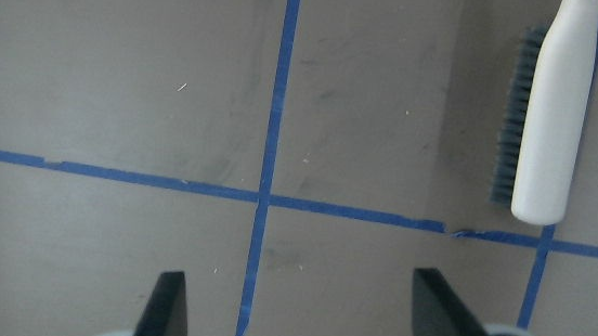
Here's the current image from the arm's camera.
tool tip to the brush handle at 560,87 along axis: 18.2 cm
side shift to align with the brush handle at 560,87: Right: 18.6 cm
